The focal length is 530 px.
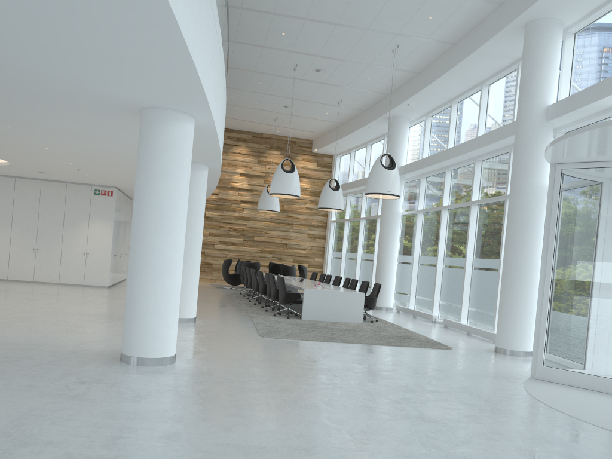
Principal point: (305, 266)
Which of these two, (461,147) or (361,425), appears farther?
(461,147)

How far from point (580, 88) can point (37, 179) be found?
46.9 feet

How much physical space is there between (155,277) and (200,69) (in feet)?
8.29

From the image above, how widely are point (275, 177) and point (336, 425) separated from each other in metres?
10.5

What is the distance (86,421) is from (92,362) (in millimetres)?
2187

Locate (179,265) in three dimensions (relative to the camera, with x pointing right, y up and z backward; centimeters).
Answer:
(-157, 1, -659)

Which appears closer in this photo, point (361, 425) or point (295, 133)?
point (361, 425)

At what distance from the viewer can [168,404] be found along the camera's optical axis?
493 centimetres

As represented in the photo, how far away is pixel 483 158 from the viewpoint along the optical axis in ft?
42.0

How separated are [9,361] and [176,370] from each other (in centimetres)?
186

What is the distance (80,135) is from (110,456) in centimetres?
632

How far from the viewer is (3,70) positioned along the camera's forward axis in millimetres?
5380

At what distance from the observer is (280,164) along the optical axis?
14.5 metres

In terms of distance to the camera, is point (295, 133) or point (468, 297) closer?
point (468, 297)

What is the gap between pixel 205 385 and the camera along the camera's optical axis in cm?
574

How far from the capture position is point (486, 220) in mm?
12637

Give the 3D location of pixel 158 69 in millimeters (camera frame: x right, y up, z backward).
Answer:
(-1381, 1836, -4950)

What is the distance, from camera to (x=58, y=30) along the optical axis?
4.22 metres

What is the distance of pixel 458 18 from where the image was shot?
1103 centimetres

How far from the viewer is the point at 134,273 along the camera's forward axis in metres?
6.40

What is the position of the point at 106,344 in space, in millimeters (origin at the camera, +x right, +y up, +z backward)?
(-2824, -1106, -7487)

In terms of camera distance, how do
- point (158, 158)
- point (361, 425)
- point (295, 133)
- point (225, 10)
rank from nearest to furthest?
point (361, 425) → point (158, 158) → point (225, 10) → point (295, 133)

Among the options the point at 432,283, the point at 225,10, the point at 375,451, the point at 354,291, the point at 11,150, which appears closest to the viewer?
the point at 375,451
